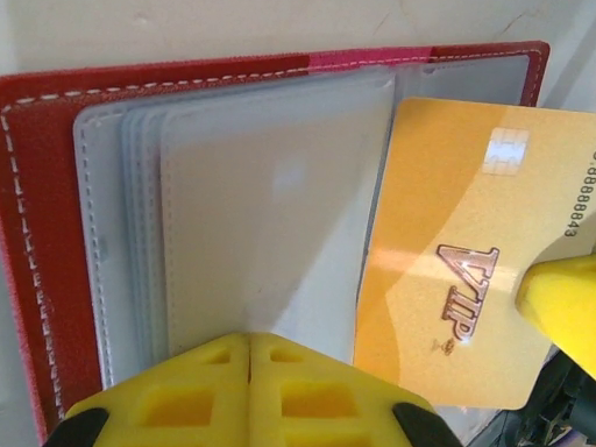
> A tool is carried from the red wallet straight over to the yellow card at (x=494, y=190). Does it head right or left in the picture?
Right.
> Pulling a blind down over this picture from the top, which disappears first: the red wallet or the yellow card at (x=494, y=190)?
The red wallet.
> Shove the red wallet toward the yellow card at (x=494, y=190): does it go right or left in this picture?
Right.
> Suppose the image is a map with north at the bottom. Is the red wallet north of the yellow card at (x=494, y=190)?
No.
